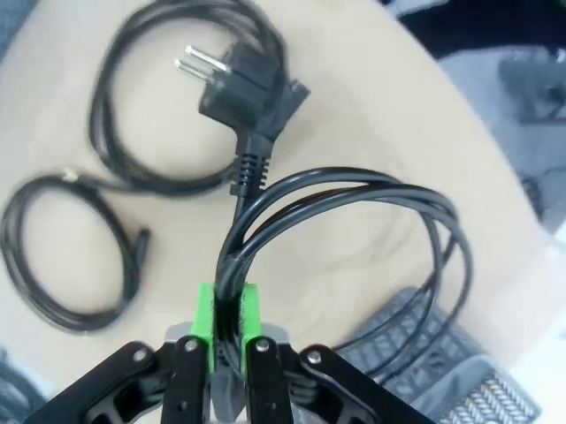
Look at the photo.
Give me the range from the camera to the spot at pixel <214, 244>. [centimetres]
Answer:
28.0
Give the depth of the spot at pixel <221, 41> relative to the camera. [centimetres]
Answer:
22.4
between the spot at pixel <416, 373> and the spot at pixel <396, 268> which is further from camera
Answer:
spot at pixel <396, 268>
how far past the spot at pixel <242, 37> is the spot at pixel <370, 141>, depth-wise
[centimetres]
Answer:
3.9
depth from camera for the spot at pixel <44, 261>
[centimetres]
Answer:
26.7
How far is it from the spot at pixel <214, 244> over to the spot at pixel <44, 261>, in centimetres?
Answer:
18.7
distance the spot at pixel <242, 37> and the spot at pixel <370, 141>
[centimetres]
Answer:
13.6
